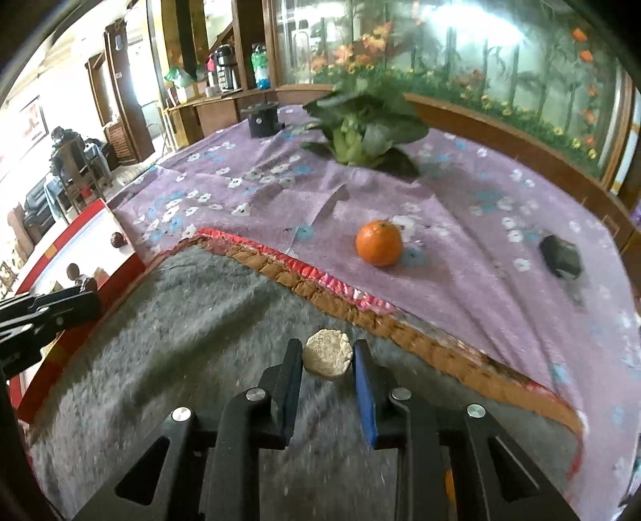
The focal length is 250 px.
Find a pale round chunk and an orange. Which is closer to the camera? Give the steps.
Pale round chunk: at (327, 352), depth ≈ 11.4 cm
Orange: at (379, 243), depth ≈ 16.7 cm
Comparison: 11.4 < 16.7
Closer to the camera: pale round chunk
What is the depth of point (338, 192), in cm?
24.3
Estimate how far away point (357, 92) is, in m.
0.21
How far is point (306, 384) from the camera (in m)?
0.13
